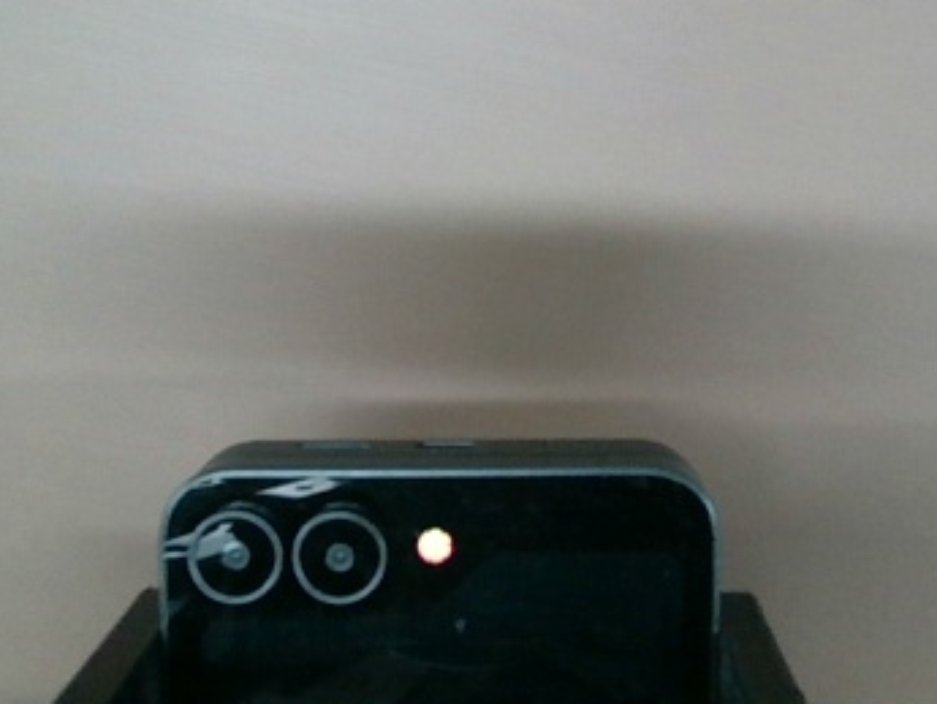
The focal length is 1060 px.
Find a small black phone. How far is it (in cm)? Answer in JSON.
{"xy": [441, 648], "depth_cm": 14.1}
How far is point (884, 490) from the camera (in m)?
0.216
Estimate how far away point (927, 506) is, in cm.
21.7
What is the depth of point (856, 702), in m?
0.222
